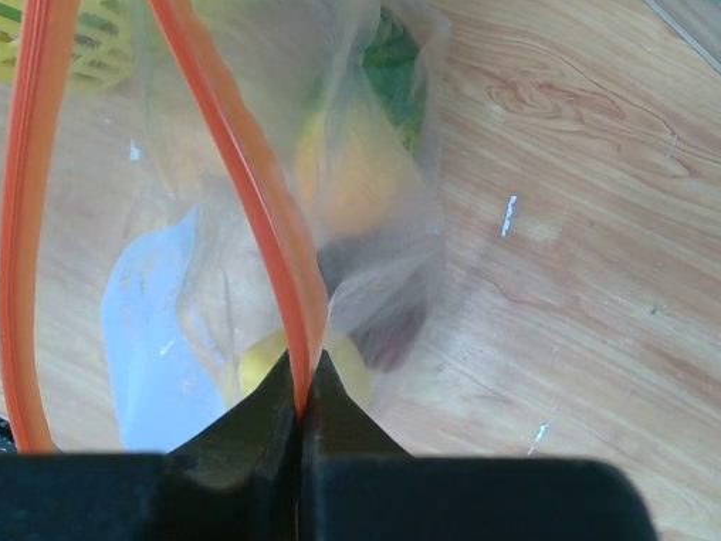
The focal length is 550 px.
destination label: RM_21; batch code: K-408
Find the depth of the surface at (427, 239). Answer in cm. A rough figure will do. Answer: 36 centimetres or so.
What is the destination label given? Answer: RM_21
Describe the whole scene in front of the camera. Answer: A clear plastic bag with an orange zip strip is at the gripper, with several blurred items in green, orange, dark purple and pale yellow seen in or through it. They are on a light wood-grain surface with a few worn marks. A yellow-green holed container is at the top left, and a pale blue shape shows at the lower left.
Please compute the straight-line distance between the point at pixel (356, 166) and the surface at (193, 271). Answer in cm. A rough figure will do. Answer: About 13 centimetres apart.
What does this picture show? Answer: A dark gripper at a clear plastic bag with an orange zip strip, with colourful items seen in or through it, above a wood-grain surface.
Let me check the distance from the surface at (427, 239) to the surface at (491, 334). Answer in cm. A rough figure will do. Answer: Around 7 centimetres.
